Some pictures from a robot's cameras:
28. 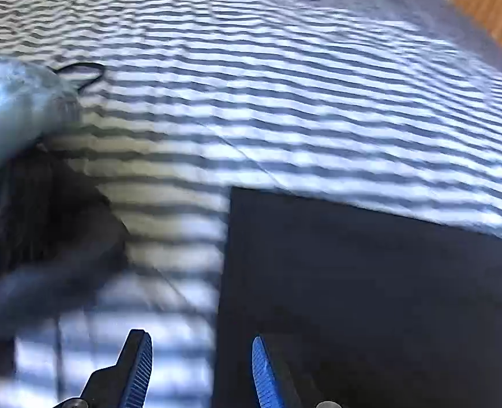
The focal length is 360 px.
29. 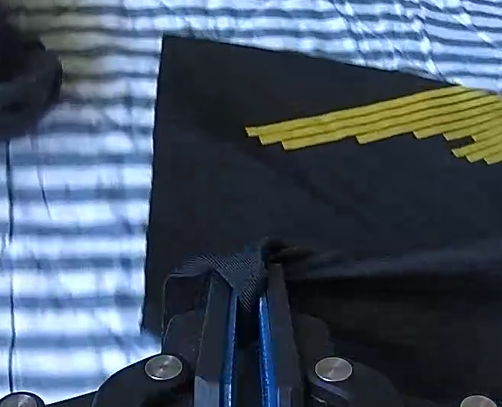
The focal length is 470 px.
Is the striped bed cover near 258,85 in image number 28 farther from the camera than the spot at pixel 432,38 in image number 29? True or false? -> False
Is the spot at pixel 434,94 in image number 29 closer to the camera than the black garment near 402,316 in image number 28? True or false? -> False
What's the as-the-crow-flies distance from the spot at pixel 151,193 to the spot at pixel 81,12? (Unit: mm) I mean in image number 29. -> About 151 mm
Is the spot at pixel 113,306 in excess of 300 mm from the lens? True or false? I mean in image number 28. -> False
